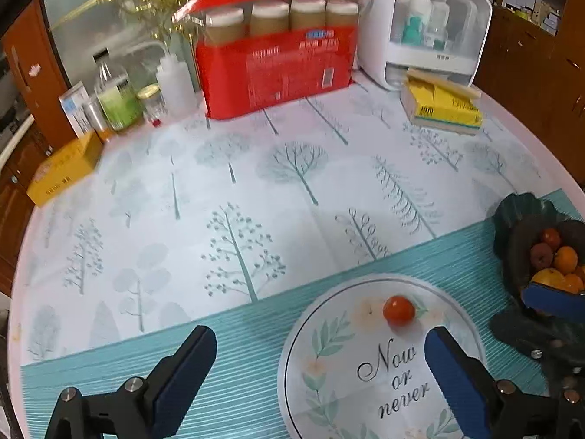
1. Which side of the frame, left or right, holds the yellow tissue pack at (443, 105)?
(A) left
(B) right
(B) right
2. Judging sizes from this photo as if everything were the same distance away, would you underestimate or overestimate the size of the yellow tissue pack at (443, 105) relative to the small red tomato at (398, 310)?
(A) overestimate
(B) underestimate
(B) underestimate
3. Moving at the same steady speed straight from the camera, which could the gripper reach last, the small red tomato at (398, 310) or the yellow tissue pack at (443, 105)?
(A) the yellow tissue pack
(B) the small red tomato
(A) the yellow tissue pack
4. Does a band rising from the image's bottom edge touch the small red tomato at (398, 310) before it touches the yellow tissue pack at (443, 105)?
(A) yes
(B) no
(A) yes
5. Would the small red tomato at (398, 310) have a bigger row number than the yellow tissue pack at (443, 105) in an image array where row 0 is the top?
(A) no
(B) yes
(B) yes
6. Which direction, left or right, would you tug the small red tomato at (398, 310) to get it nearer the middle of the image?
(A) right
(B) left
(B) left
